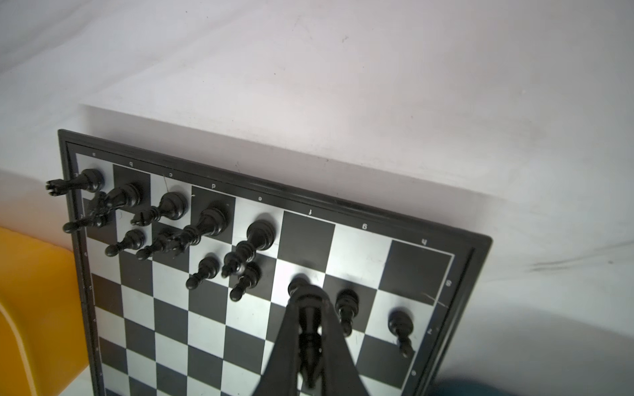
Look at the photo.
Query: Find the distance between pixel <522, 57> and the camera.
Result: 12.3 cm
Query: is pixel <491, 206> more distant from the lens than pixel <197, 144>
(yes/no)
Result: no
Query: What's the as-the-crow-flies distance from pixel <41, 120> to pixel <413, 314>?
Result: 35.1 cm
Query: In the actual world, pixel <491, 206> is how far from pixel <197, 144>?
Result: 21.0 cm
